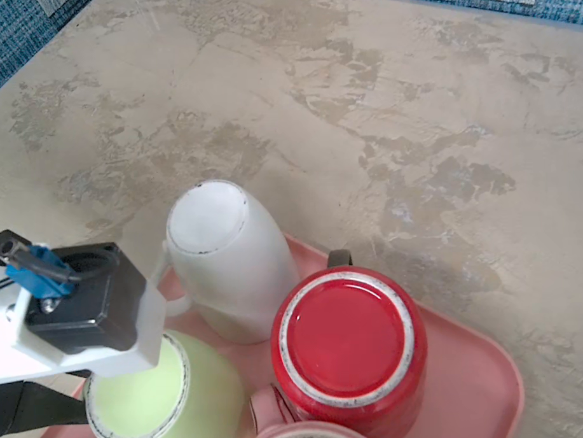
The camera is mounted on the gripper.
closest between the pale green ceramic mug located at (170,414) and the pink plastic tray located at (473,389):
pale green ceramic mug
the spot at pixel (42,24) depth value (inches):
27.2
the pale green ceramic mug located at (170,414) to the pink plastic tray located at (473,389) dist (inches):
7.5
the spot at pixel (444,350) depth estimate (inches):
11.4
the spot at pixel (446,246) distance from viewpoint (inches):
13.2
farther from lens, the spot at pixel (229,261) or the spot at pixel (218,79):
spot at pixel (218,79)
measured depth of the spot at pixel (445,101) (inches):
16.4
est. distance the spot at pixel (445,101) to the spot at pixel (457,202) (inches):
4.2
